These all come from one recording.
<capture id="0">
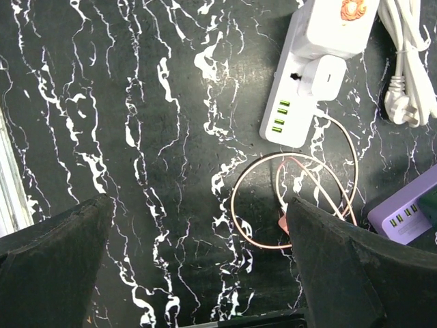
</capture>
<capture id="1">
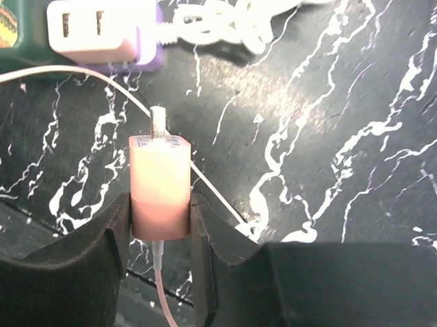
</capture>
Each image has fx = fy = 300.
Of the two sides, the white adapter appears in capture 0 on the right.
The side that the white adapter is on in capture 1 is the left.
